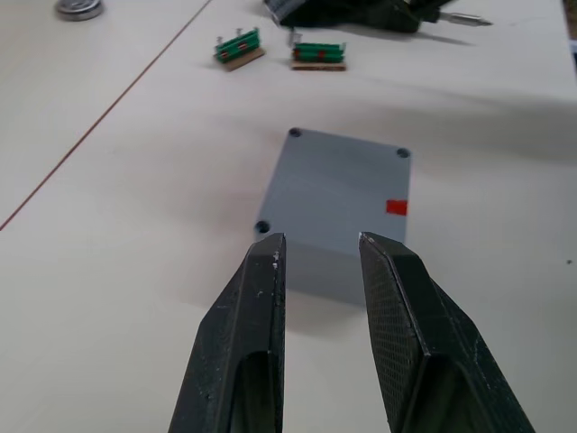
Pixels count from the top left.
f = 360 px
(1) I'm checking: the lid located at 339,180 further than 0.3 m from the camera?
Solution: No.
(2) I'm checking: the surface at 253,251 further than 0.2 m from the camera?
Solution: No.
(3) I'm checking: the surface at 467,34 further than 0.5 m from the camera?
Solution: No.
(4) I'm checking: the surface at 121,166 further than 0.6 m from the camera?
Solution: No.
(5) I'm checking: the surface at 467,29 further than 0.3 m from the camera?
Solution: Yes.
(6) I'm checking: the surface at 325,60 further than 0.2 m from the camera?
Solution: Yes.
